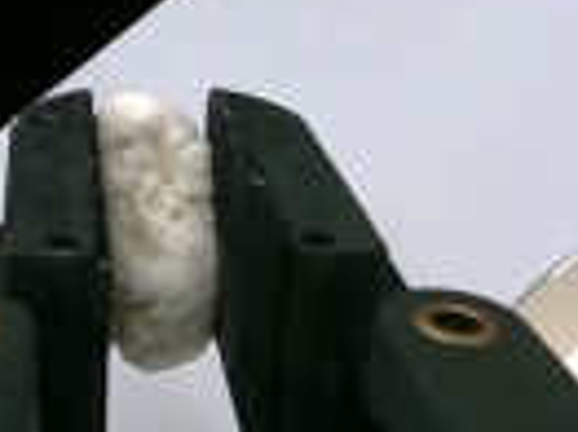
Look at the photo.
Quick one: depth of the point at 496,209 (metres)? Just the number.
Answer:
0.308
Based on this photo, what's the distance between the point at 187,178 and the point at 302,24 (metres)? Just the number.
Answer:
0.355
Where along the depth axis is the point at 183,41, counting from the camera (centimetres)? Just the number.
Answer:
49.0
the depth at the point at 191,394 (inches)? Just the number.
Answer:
12.0
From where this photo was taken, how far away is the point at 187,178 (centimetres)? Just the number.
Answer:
10.0
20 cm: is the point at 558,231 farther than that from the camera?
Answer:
yes
